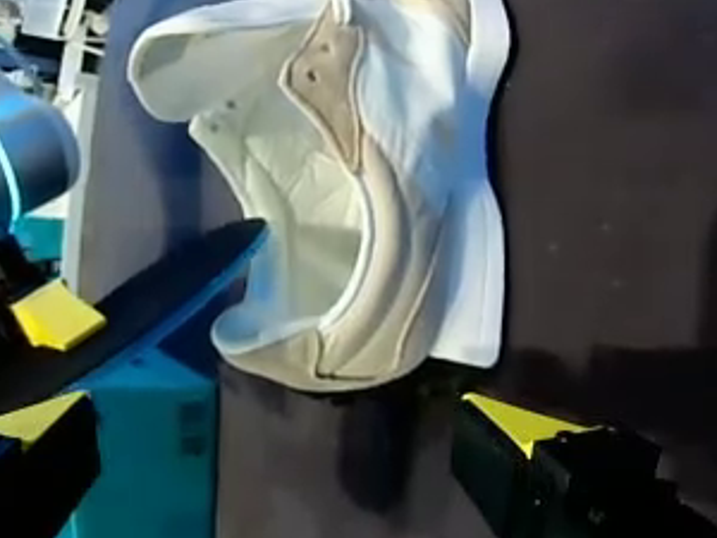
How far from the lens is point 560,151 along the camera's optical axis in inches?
8.25

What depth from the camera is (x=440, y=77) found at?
20.3 centimetres

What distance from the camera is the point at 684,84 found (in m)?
0.163

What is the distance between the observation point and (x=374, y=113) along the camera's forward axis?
18.0cm

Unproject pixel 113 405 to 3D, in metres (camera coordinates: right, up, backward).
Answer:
(-0.197, -0.118, -0.374)

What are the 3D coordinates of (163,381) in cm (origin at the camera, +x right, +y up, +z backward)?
(-17.3, -10.6, -42.8)

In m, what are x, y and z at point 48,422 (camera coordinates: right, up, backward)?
(-0.061, -0.033, -0.085)

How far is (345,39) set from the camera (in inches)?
7.05

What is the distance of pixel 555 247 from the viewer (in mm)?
212

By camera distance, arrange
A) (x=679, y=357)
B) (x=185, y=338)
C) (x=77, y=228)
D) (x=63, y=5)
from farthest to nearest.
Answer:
(x=63, y=5) > (x=77, y=228) > (x=185, y=338) > (x=679, y=357)

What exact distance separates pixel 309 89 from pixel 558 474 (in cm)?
14.8

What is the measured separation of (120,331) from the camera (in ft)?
0.539

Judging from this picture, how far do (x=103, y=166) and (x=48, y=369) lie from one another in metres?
0.789

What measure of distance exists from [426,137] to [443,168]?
1.7 cm

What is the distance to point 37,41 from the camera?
310.9cm

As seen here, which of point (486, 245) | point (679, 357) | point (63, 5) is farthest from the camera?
point (63, 5)

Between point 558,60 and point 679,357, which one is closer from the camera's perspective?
point 679,357

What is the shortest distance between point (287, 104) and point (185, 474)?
35.3cm

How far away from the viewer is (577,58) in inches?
7.86

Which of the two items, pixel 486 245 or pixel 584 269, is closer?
pixel 584 269

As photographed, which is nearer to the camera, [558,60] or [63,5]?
[558,60]

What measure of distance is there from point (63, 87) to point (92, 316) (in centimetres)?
395.6

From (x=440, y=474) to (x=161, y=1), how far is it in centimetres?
72.2
